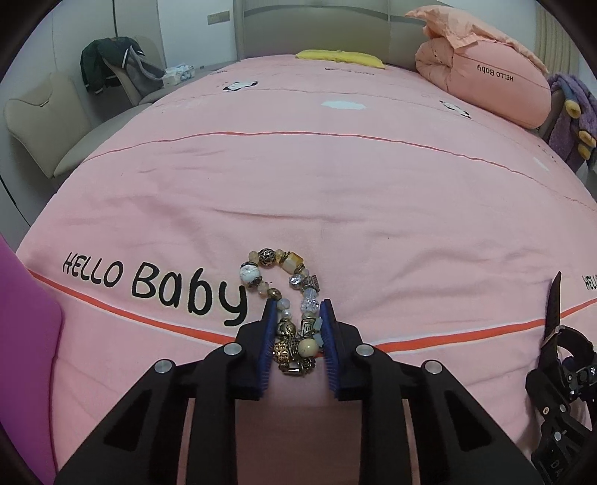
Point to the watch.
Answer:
(567, 347)

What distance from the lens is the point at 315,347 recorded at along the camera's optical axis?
0.098m

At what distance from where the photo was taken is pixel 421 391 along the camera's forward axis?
0.058 metres

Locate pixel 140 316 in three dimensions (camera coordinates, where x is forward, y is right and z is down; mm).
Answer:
(106, -93, 39)

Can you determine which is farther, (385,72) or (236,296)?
(385,72)

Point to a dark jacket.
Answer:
(105, 71)

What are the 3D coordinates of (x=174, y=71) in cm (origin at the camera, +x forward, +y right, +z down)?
(71.0, -58.7, -84.2)

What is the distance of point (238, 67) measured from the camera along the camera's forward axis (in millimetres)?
739

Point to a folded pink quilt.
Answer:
[485, 82]

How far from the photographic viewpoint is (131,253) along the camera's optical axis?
0.135 metres

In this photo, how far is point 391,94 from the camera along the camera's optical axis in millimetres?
429

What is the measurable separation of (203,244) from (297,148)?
0.143 meters

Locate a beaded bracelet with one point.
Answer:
(278, 261)

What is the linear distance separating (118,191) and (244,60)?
1267mm

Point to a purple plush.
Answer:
(561, 134)

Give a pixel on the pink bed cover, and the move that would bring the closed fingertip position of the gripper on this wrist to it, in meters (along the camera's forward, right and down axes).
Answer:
[336,179], offset (0.054, 0.031, -0.093)

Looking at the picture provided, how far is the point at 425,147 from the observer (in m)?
0.240

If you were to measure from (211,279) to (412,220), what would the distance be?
0.143 metres

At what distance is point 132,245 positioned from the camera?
0.140 meters

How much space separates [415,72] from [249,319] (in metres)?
1.579

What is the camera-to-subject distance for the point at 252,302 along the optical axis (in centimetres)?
11.6

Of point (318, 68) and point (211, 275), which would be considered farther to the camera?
point (318, 68)

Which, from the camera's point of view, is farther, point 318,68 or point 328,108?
point 318,68
